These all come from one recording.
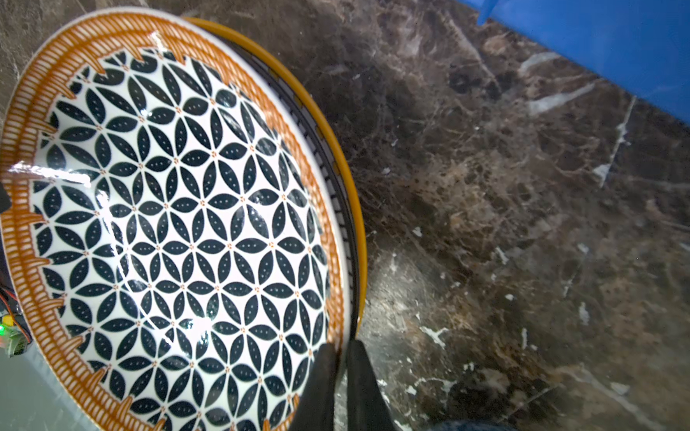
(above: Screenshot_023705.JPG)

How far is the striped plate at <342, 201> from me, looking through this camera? ~0.096 metres.
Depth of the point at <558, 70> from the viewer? ~0.107 metres.
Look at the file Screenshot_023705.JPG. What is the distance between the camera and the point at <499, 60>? ~0.112 metres.
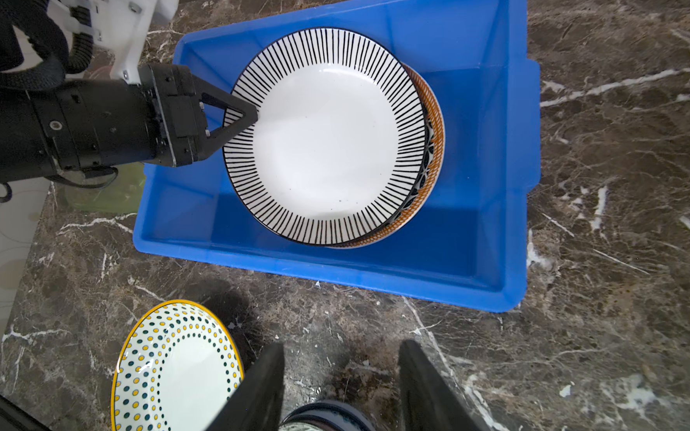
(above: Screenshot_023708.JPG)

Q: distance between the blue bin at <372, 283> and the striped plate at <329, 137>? ~0.154 metres.
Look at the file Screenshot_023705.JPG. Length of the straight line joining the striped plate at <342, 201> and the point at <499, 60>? ~0.091 metres.
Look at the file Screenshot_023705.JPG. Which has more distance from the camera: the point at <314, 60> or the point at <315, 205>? The point at <314, 60>.
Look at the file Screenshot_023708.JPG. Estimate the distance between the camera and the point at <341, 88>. ~0.271 metres.
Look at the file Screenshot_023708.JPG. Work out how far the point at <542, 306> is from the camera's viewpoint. ~0.242 metres.
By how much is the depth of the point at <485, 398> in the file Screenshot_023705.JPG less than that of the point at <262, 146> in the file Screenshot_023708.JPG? 0.142 metres.
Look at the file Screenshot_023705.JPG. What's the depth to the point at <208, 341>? ~0.157 metres.
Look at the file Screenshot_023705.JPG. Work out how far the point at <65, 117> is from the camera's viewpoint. ~0.134 metres.
